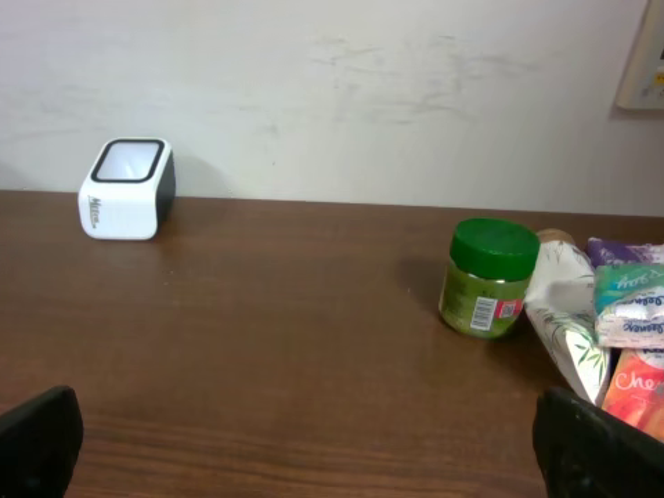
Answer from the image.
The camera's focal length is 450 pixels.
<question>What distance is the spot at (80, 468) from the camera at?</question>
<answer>Roughly 260 millimeters</answer>
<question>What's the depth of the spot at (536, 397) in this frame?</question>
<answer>Roughly 329 millimeters</answer>
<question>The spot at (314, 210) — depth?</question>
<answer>Roughly 594 millimeters</answer>
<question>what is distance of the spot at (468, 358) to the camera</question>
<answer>Roughly 362 millimeters</answer>
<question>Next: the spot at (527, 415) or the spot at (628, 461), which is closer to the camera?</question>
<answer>The spot at (628, 461)</answer>
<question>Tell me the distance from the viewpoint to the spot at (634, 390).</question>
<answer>Roughly 296 millimeters</answer>
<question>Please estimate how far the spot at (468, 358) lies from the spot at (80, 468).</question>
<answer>Roughly 282 millimeters</answer>
